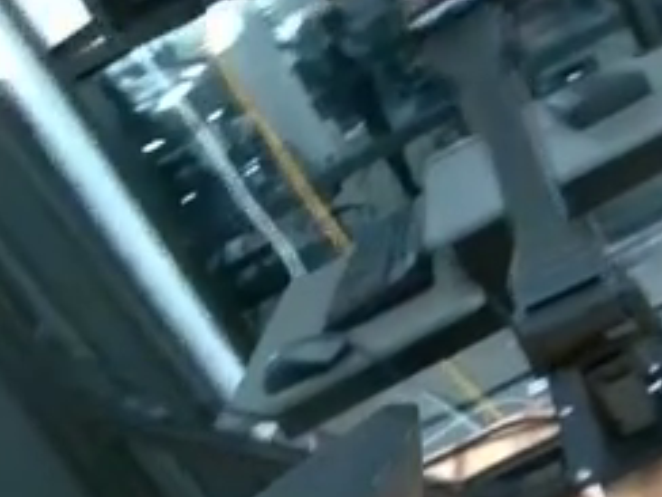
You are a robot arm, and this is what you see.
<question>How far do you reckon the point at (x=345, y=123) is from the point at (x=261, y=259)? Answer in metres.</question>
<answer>0.675 metres.</answer>
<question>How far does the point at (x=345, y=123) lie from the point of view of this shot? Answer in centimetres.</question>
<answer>369.0 centimetres.</answer>
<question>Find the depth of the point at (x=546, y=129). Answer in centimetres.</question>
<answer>116.7 centimetres.</answer>
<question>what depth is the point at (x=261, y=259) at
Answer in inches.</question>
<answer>151.2 inches.</answer>
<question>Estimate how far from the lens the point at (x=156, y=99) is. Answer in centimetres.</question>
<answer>382.1 centimetres.</answer>
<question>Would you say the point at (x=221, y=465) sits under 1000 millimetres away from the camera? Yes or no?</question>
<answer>Yes.</answer>
